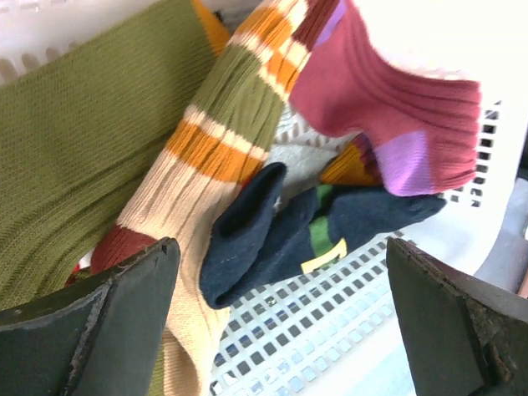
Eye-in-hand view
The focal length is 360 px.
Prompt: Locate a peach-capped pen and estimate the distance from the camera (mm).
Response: There isn't a peach-capped pen in this view.

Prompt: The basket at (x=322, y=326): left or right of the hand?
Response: For the basket at (x=322, y=326), it's right.

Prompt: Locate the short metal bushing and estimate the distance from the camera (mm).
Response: This photo doesn't show any short metal bushing.

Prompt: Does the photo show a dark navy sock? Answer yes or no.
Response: Yes

